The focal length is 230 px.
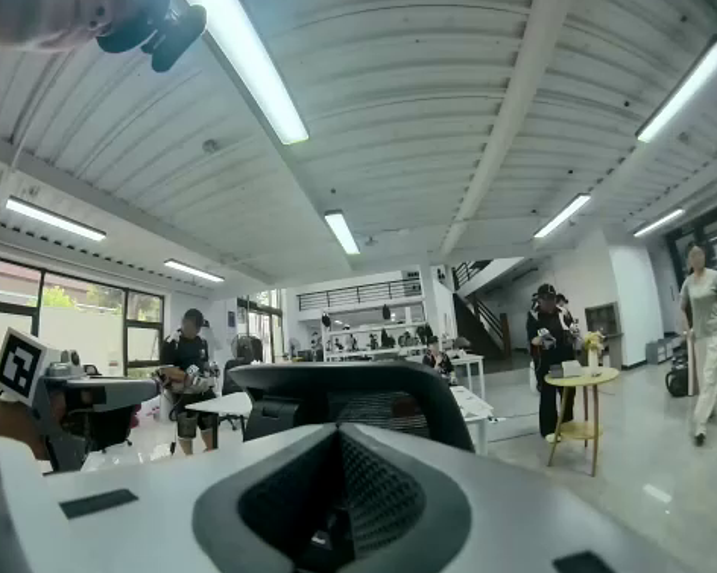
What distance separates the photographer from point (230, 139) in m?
1.599

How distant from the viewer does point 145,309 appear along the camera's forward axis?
368.0 centimetres

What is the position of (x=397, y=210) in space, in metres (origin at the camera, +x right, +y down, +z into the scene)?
(0.525, -1.031, 3.065)

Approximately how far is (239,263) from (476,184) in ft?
12.998

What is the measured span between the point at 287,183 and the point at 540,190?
320.6 centimetres

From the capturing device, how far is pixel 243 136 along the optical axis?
1606 mm

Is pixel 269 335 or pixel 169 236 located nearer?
pixel 169 236

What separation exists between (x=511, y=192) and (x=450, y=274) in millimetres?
3290

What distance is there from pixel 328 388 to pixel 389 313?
146.82 inches

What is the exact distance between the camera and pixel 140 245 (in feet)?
8.759

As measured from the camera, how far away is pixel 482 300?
5690mm

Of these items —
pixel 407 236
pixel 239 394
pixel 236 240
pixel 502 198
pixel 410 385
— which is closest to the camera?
pixel 410 385

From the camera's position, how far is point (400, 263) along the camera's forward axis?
462.7cm

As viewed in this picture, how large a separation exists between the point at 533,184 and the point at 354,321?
3917 mm

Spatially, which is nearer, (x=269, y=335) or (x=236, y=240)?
(x=236, y=240)

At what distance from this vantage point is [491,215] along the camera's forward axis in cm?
328.7

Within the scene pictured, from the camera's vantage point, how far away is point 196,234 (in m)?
2.865

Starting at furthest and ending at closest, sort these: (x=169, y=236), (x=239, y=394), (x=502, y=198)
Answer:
1. (x=502, y=198)
2. (x=169, y=236)
3. (x=239, y=394)

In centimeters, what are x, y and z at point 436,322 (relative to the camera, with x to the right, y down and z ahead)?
(150.5, 67.8, 425.6)

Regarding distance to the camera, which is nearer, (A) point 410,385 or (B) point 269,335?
(A) point 410,385

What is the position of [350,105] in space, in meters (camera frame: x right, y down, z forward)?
(-0.044, -1.368, 1.527)

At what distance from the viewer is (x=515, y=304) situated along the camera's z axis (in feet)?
15.623

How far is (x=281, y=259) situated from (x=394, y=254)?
2.201 meters
